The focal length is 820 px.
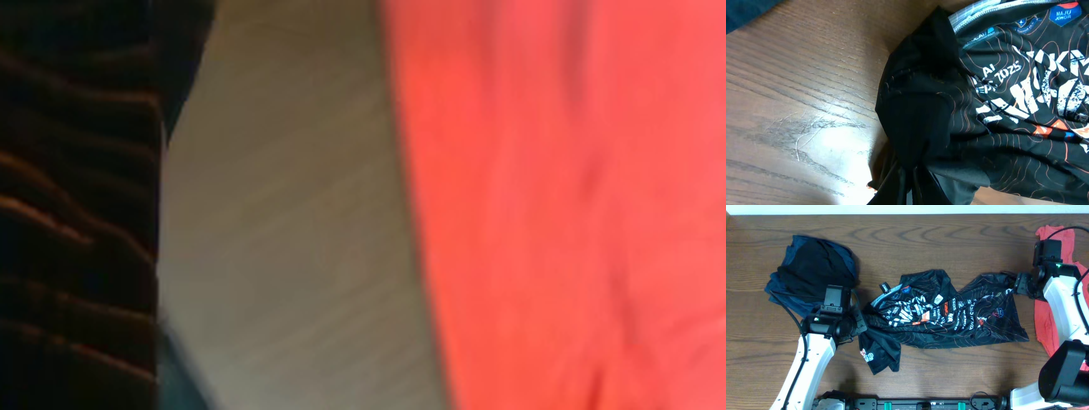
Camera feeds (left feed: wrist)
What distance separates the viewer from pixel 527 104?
0.215 m

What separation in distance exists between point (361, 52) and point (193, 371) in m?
0.091

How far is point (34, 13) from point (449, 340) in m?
0.130

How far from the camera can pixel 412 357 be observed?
21.9 cm

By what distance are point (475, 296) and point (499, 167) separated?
3.4 centimetres

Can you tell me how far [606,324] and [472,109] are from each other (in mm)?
69

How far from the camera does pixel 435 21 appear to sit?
21.0 cm

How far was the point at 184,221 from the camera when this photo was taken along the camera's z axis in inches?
7.91

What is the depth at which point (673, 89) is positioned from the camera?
22.0 centimetres

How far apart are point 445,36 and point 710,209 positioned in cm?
8.5

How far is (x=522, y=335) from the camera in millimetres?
222

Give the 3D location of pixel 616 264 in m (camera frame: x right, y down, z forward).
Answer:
(0.067, 0.016, 0.223)

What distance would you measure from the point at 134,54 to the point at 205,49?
0.068 ft

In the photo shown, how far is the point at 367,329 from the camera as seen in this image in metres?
0.216

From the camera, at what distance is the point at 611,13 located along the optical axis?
8.47 inches

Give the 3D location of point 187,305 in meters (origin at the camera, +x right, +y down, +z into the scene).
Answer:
(-0.044, 0.025, 0.203)

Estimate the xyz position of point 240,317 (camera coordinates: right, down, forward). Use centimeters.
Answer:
(-3.1, 2.9, 20.7)

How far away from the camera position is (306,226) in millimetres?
209
